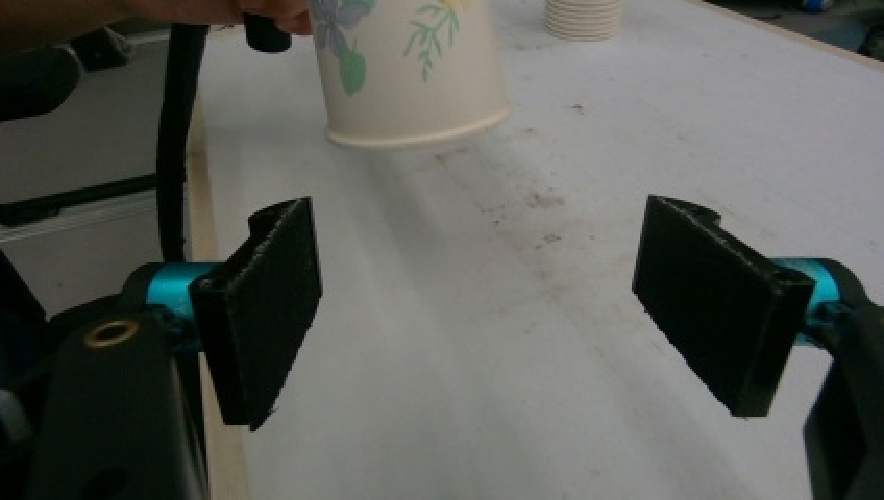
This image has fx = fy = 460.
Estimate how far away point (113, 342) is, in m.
0.065
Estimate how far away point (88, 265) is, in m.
1.153
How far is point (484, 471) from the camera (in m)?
0.156
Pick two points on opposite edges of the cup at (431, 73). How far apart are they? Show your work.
Actual span ~ 5.9 cm
Endpoints: (322, 73), (501, 73)
Span in the image = 501 - 322 = 179 px
